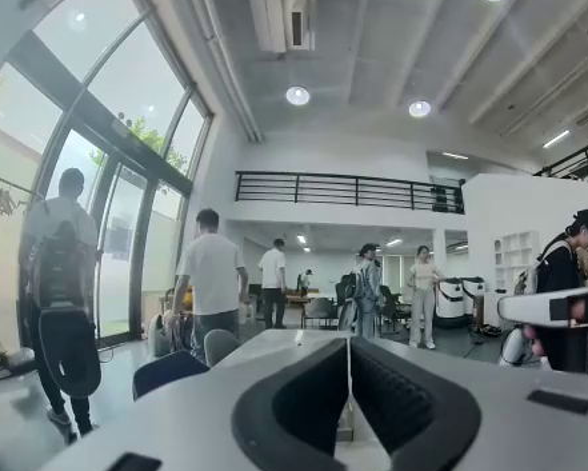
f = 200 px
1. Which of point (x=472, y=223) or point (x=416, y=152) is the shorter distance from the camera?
point (x=472, y=223)
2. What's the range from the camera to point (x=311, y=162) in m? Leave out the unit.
4.97
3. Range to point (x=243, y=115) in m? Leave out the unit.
4.51
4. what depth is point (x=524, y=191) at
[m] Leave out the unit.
2.15
